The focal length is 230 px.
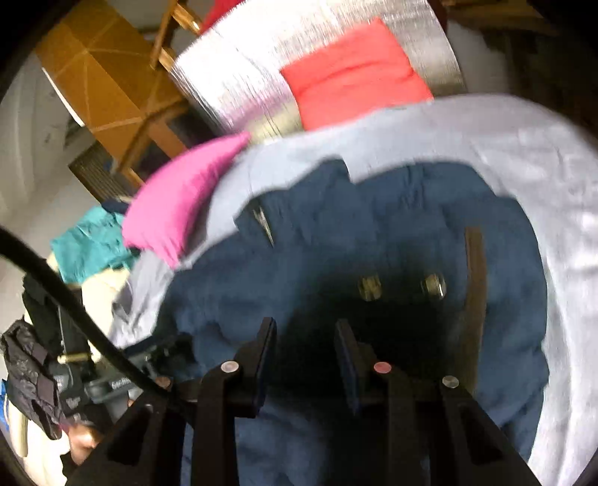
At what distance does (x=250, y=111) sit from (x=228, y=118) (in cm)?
10.6

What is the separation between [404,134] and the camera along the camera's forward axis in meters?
0.322

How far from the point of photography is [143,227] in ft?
1.513

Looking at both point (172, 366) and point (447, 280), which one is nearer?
point (447, 280)

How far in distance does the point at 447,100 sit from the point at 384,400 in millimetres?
579

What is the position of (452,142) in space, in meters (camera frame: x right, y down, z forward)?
(0.213, -0.172, 0.242)

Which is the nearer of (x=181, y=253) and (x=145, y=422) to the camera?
(x=145, y=422)

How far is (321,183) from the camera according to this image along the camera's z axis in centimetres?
27.0

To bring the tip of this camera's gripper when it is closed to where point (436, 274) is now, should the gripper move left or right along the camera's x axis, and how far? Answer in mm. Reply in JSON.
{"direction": "right", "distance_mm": 75}

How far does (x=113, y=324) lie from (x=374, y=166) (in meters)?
0.802

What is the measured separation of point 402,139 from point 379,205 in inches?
8.13

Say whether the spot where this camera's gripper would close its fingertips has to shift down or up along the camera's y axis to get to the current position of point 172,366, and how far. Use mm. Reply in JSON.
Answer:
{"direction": "down", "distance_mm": 65}

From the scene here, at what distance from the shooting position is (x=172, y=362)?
0.602 ft

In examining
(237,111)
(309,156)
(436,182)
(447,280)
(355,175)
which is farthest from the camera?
(237,111)

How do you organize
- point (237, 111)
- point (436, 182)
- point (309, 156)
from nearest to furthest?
point (436, 182) → point (309, 156) → point (237, 111)

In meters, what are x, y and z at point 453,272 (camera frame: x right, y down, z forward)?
(0.085, 0.005, 0.109)

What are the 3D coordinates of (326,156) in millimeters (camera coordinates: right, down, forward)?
(47, -217, 429)

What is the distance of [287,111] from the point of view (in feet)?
2.483

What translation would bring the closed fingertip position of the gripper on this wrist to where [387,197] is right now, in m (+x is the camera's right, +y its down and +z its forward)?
(0.081, -0.100, 0.074)

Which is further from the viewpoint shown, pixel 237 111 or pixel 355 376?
pixel 237 111

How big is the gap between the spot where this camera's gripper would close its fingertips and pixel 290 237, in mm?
154

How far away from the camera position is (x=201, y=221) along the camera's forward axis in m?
0.558

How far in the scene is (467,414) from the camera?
49 millimetres

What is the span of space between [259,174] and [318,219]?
1.001 feet

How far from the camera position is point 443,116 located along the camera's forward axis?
0.300 metres

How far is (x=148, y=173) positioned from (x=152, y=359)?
3.475ft

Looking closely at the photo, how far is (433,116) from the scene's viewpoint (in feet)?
1.038
